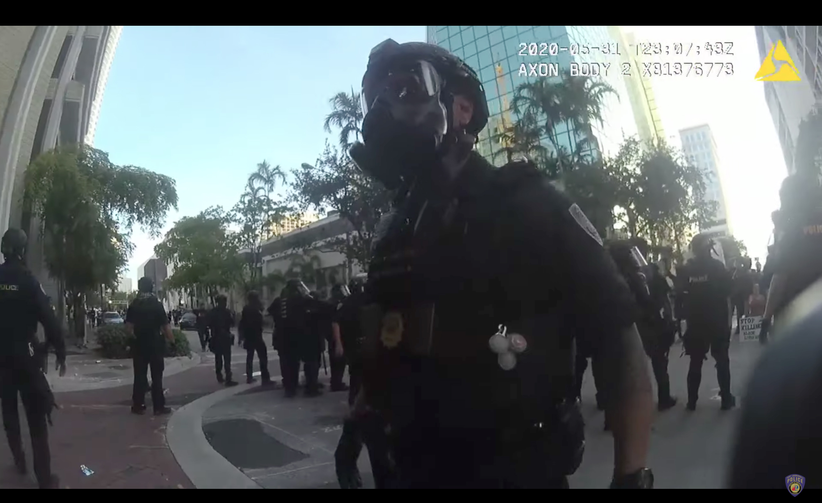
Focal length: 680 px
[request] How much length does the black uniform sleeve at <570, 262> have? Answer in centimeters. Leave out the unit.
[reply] 29.0
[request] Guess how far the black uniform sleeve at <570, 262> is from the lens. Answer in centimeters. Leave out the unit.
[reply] 113.8
